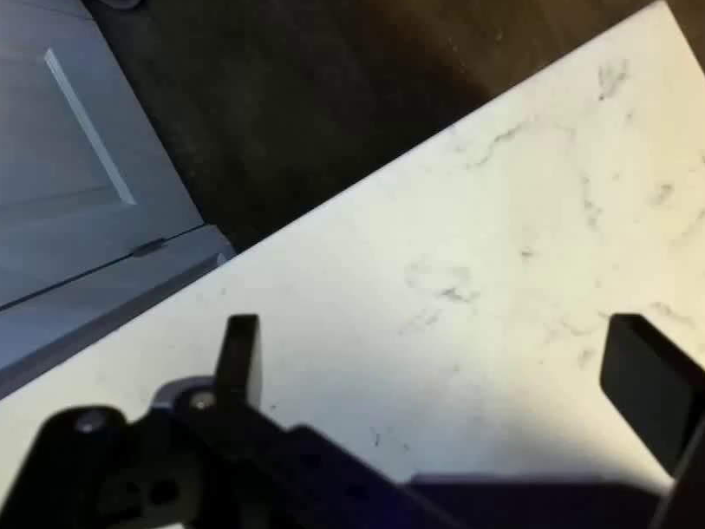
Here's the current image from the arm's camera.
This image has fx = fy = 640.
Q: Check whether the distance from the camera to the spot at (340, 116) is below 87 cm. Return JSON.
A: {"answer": false}
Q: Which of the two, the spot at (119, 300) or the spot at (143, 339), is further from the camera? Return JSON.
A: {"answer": "spot at (119, 300)"}
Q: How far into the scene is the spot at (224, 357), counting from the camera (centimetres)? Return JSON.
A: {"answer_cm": 13.3}
